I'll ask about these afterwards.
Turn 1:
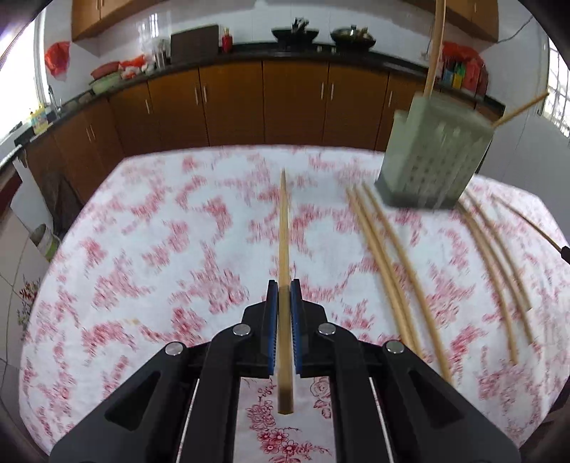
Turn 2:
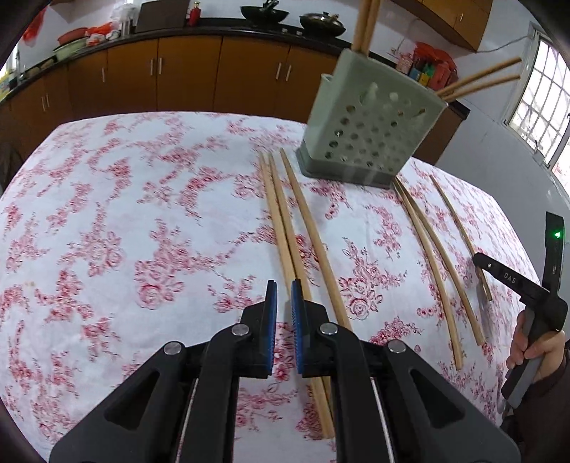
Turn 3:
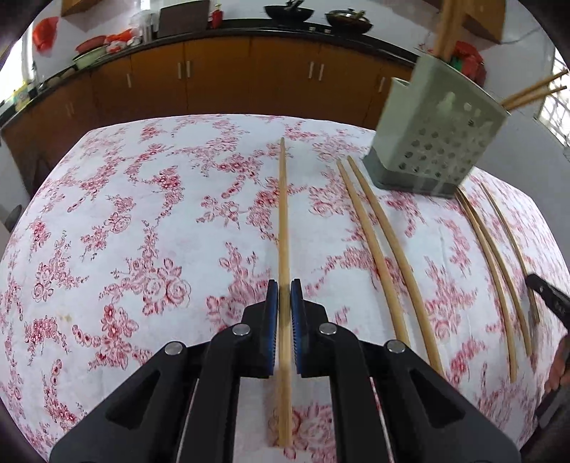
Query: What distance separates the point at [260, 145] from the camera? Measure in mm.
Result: Around 220 millimeters
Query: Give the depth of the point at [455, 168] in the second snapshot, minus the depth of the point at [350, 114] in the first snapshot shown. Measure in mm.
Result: 229 millimeters
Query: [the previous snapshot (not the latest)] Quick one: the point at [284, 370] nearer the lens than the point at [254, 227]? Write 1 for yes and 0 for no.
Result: 1
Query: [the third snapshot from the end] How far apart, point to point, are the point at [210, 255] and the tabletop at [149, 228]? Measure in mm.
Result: Around 91 millimeters
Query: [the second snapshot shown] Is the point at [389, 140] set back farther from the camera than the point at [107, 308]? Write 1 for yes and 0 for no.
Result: 1
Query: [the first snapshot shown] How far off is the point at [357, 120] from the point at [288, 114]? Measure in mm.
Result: Around 442 millimeters
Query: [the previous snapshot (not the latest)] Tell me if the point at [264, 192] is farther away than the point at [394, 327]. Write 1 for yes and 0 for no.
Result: 1
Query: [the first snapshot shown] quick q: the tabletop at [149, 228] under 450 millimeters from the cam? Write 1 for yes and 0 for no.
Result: 1
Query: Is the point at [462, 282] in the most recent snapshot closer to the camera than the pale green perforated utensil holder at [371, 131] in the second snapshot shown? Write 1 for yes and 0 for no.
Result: 1
